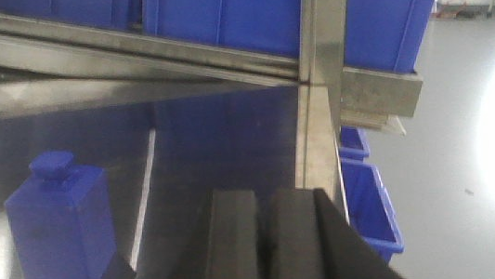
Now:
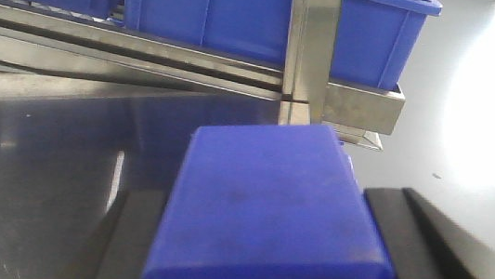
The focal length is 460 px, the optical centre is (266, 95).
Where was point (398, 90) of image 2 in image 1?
[415, 72]
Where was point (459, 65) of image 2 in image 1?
[479, 88]
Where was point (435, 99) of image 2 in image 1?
[459, 121]
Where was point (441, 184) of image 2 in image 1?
[474, 200]
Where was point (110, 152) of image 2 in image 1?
[135, 132]
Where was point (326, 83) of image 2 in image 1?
[342, 65]
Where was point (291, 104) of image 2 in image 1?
[309, 88]
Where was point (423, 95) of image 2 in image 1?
[446, 118]
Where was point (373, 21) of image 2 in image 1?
[383, 5]
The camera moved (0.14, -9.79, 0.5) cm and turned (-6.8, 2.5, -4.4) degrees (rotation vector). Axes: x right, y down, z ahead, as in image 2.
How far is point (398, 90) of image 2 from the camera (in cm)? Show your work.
In image 1: (415, 72)
Lens distortion: small
With the camera's turn undone = (415, 72) rotated by (6.8, -2.5, 4.4) degrees = (398, 28)
Shift in y = 28 - 90 = -62 px
Pixels from centre = 28 - 95 = -67 px
Depth = (focal length × move down - pixels from centre × move ahead) / shift = (460 × (-9.79) - (-67) × 0.5) / (-62) = (-4503.4 - (-33.5)) / (-62) = -4469.9 / (-62) = 72.1 cm
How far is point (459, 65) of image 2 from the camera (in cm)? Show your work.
In image 1: (479, 88)
Lens distortion: small
With the camera's turn undone = (479, 88) rotated by (6.8, -2.5, 4.4) degrees = (458, 49)
Shift in y = 49 - 65 = -16 px
Pixels from centre = 49 - 95 = -46 px
Depth = (focal length × move down - pixels from centre × move ahead) / shift = (460 × (-9.79) - (-46) × 0.5) / (-16) = (-4503.4 - (-23)) / (-16) = -4480.4 / (-16) = 280.0 cm
